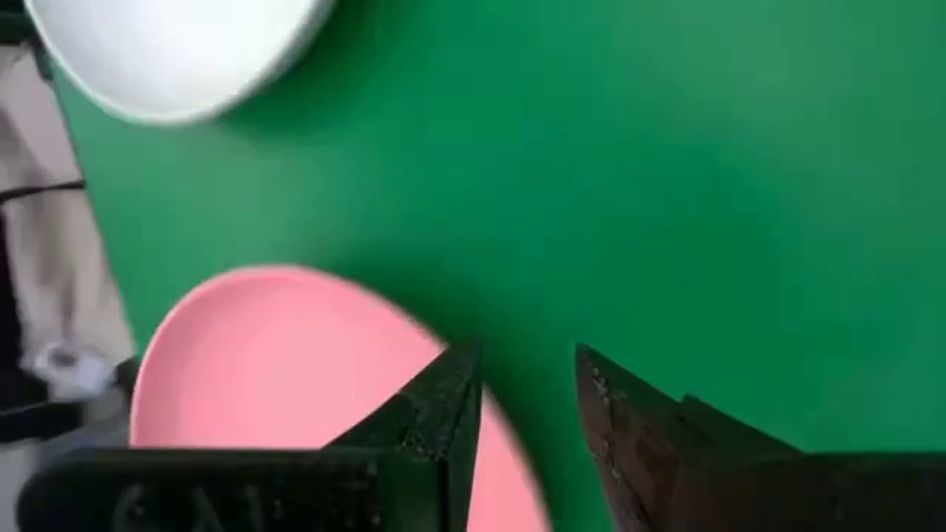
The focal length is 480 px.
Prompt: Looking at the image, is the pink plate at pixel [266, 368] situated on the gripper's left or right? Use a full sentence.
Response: The pink plate at pixel [266, 368] lies to the gripper's left.

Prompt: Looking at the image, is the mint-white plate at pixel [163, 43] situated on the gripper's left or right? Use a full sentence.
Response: The mint-white plate at pixel [163, 43] lies to the gripper's left.

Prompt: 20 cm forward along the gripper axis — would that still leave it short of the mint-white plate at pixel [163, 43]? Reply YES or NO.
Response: NO

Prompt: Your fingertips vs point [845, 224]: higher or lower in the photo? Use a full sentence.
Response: In the photo, the fingertips appear lower than point [845, 224].

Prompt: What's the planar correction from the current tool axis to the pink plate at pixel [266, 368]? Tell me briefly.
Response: Move 4.2 in left and 2.6 in down.

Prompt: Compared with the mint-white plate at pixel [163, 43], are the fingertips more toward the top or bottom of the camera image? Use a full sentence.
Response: The fingertips are nearer the bottom of the camera image than the mint-white plate at pixel [163, 43].

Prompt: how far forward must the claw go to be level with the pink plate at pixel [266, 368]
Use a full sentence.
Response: To be level with the pink plate at pixel [266, 368], the gripper must still advance 3.7 in.

